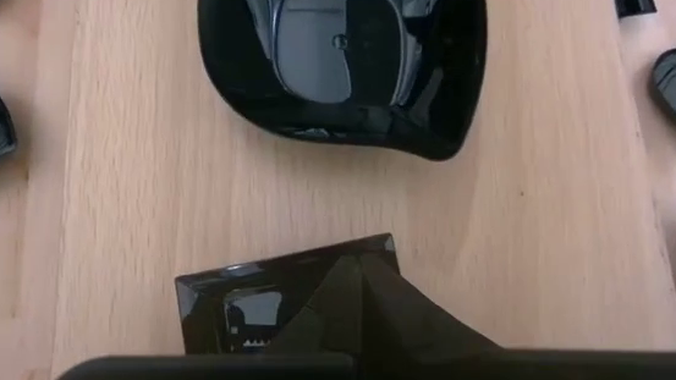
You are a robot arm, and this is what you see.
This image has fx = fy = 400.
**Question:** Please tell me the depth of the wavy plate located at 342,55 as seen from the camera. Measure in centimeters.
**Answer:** 12.1 centimeters.

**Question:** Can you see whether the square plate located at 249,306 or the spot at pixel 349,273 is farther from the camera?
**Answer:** The square plate located at 249,306.

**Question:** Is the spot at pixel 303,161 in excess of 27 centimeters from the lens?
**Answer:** No.

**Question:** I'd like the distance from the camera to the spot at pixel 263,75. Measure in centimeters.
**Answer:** 12.0 centimeters.

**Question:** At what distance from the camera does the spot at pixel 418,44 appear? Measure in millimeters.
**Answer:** 122 millimeters.

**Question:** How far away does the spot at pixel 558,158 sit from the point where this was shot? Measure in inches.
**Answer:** 5.2 inches.

